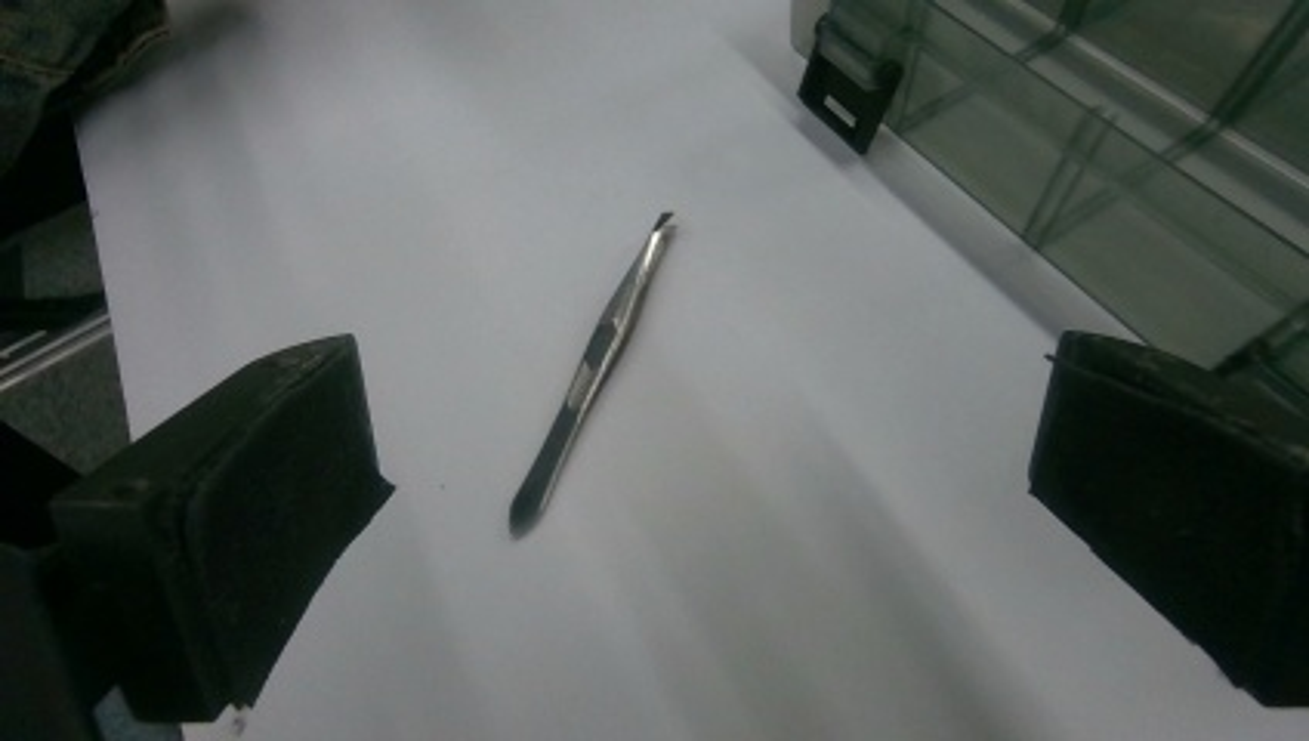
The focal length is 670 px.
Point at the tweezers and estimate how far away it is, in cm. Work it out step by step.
Position in the image: (597, 372)
Edge pixels: (513, 535), (669, 213)
Apparent size = √((669 - 513)² + (535 - 213)²) = 358 px
Physical size ≈ 9.1 cm
Depth = focal length · physical size / apparent size = 670 · 9.1 / 358 = 17.0 cm
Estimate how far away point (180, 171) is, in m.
0.216
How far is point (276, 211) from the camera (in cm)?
20.2
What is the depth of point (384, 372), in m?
0.171
